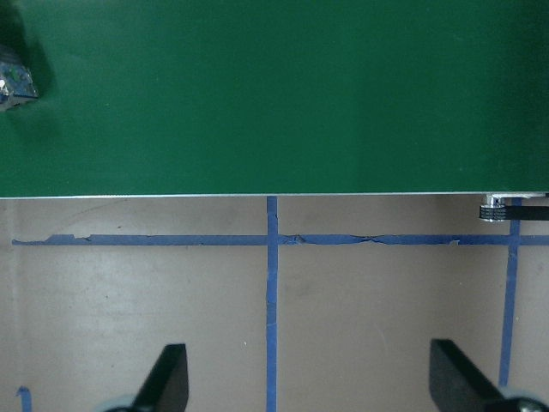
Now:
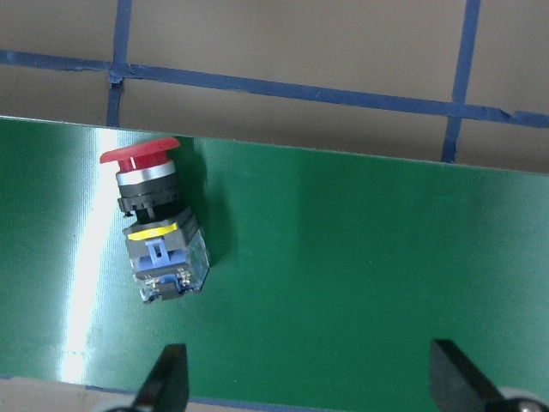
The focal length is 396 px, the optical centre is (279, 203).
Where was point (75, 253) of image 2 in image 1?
out of view
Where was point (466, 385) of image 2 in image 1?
on the gripper
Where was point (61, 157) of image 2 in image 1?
out of view
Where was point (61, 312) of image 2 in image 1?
out of view
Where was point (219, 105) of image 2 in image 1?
out of view
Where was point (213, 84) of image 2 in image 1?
out of view
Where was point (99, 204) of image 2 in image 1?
out of view
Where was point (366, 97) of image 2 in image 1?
out of view
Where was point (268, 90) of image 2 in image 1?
out of view
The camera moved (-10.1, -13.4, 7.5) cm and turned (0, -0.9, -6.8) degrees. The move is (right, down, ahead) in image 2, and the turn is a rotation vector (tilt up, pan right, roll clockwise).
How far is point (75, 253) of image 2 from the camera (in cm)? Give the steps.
Same point in image 1: out of view, so can't triangulate
Depth: about 22.7 cm
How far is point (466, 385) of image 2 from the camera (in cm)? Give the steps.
Same point in image 1: it moves with the camera, so can't triangulate
Depth: about 11.7 cm
